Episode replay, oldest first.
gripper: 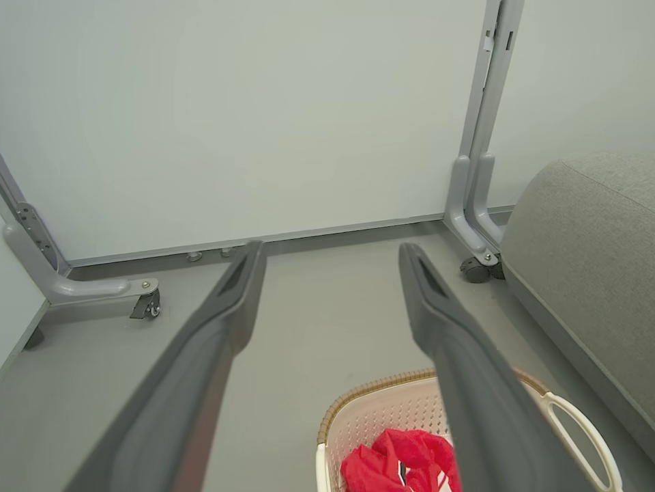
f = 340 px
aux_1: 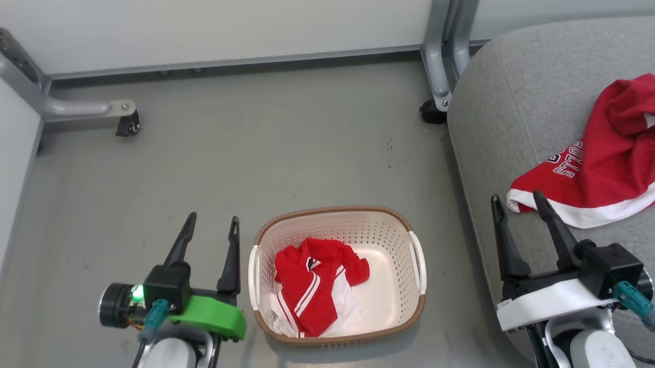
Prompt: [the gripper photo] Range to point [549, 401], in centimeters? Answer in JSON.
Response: {"answer_cm": 40.4}

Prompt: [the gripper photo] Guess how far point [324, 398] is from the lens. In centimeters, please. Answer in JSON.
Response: {"answer_cm": 57.4}

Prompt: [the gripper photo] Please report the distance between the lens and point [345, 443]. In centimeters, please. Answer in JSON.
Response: {"answer_cm": 43.1}

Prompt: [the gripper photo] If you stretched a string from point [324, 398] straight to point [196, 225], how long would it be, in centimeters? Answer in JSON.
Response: {"answer_cm": 46.6}

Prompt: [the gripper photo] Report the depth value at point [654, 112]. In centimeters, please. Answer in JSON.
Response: {"answer_cm": 82.6}

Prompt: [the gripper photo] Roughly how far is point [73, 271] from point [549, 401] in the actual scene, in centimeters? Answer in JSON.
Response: {"answer_cm": 96.9}

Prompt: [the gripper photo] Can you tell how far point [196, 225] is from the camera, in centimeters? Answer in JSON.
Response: {"answer_cm": 76.5}

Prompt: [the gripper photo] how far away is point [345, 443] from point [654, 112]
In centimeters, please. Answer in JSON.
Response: {"answer_cm": 109.8}

